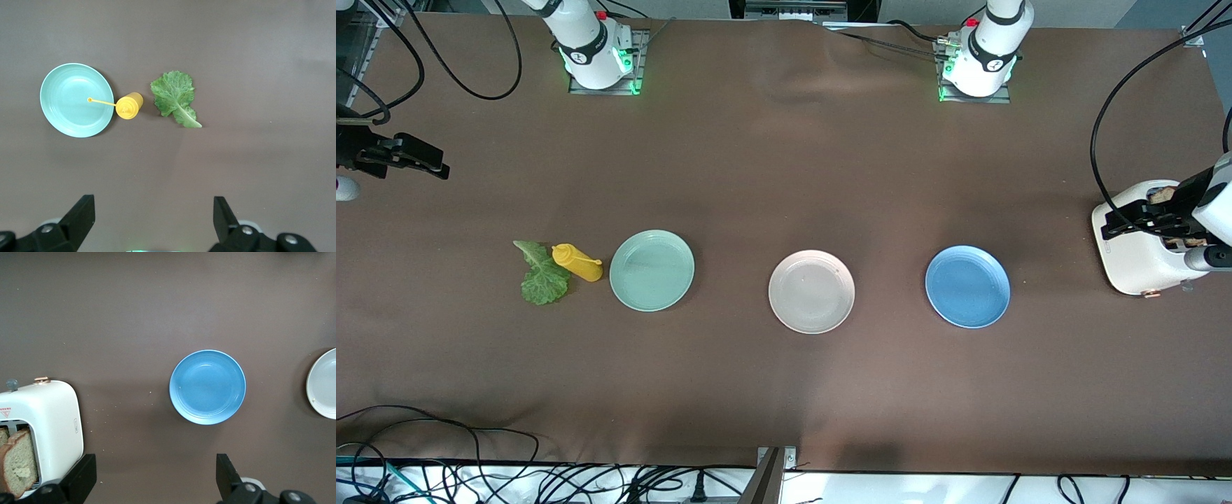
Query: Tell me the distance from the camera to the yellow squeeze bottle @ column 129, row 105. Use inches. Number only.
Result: 16.4
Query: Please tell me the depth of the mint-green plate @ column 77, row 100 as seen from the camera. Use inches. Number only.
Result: 22.0
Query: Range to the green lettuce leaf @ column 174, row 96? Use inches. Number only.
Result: 21.2
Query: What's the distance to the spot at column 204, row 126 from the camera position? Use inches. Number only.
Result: 22.9
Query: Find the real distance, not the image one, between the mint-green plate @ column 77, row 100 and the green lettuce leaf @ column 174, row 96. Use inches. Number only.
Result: 10.6
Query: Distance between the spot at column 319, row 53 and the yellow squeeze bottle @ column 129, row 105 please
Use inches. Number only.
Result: 20.4
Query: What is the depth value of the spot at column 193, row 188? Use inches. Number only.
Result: 24.6
